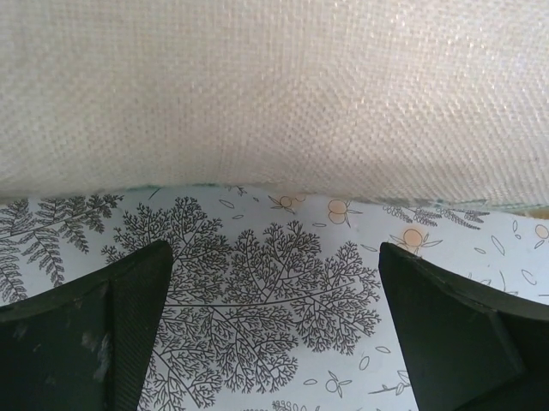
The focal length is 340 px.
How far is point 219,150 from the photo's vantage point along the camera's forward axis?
0.302 feet

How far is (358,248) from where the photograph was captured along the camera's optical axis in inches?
7.45

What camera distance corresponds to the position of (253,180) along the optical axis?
10.8 cm

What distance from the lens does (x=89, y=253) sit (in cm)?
16.8

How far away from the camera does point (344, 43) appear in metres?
0.083

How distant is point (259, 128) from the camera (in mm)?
89

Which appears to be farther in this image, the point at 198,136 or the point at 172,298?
the point at 172,298

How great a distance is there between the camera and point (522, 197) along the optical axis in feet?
0.404

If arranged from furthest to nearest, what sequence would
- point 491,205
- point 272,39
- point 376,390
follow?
point 376,390 → point 491,205 → point 272,39

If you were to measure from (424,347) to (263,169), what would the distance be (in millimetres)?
74

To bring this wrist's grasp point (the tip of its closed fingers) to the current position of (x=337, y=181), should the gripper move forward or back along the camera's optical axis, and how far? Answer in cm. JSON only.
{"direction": "back", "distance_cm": 4.3}

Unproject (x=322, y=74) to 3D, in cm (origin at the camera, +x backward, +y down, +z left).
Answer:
(-8.5, -3.3, -1.3)

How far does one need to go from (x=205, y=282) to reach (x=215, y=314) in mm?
17

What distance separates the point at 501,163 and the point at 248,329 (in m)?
0.129

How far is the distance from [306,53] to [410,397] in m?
0.170

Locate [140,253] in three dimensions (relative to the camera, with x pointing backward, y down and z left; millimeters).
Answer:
(-124, 17, 49)

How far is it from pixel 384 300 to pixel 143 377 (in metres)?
0.125

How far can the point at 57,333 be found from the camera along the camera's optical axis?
7.0 cm

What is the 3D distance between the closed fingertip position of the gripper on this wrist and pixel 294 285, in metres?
0.038

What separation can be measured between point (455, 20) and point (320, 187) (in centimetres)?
5.7

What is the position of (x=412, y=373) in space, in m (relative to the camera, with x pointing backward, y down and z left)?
(-0.113, 0.057, -0.048)

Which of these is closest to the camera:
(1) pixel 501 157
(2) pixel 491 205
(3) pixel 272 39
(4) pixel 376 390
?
(3) pixel 272 39

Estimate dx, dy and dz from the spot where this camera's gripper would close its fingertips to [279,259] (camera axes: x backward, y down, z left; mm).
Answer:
(-32, 10, -3)

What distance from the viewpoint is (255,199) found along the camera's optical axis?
190 millimetres

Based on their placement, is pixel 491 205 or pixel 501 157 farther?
pixel 491 205

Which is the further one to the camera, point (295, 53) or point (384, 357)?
point (384, 357)

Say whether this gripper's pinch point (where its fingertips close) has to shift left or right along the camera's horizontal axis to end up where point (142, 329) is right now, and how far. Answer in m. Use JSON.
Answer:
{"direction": "left", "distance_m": 0.046}
